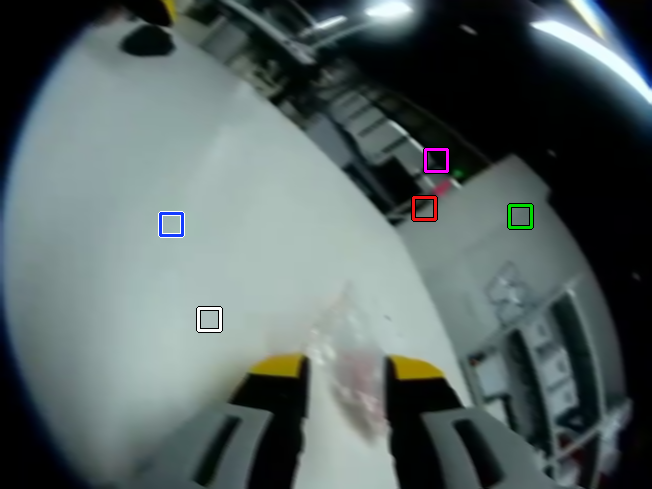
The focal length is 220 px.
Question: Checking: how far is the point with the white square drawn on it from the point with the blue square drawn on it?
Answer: Around 0.06 metres.

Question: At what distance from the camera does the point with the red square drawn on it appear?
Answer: 2.06 metres, roughly.

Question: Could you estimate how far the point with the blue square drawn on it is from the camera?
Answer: About 0.10 metres from the camera.

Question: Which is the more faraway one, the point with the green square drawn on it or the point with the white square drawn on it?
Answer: Farther: the point with the green square drawn on it

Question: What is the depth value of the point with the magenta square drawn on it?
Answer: The depth is 2.49 metres.

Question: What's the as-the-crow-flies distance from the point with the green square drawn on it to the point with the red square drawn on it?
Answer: Just about 1.03 metres.

